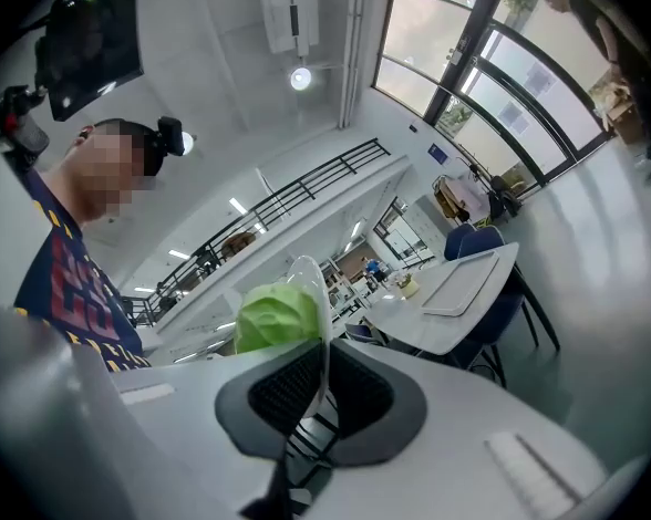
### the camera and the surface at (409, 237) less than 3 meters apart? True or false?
False.

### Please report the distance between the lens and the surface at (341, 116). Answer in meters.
About 4.142 meters.

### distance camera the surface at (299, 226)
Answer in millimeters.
About 3491 millimeters.

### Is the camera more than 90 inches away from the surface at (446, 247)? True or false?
False.

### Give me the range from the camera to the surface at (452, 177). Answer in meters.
About 2.934 meters.

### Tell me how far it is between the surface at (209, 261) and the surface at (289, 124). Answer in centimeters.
About 460.3 centimeters.

